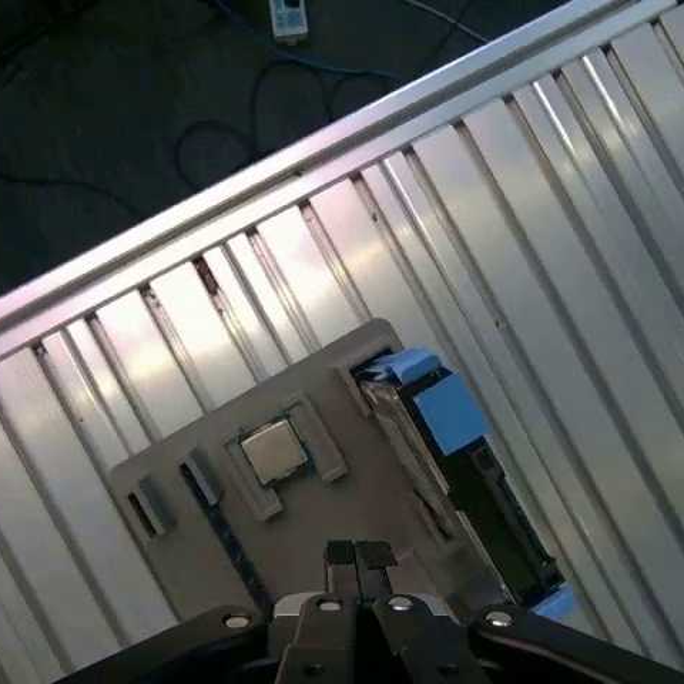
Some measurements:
Q: The disk and the slatted metal table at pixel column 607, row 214: which of them is farther from the lens?
a: the slatted metal table b: the disk
A: a
Q: Give the 3D distance separating the grey holder tray at pixel column 331, row 381 and the disk at pixel column 451, row 428.
a: 0.155m b: 0.072m
A: a
Q: Measure the straight-line distance from the slatted metal table to the small square chip at pixel column 272, row 453.
a: 0.611m b: 0.278m c: 2.940m d: 1.340m
A: b
